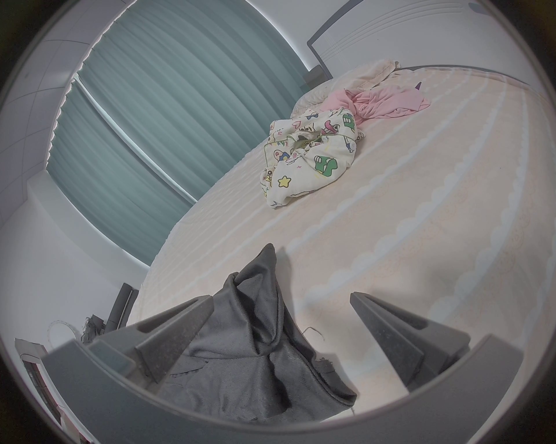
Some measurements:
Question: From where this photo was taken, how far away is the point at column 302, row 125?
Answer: 12.3 inches

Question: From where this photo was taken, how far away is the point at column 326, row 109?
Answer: 12.1 inches

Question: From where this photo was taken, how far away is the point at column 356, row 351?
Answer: 3.4 inches

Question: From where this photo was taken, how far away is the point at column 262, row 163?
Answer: 24.1 inches

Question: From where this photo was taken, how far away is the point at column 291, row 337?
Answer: 4.7 inches

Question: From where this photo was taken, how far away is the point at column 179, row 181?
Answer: 56.1 inches

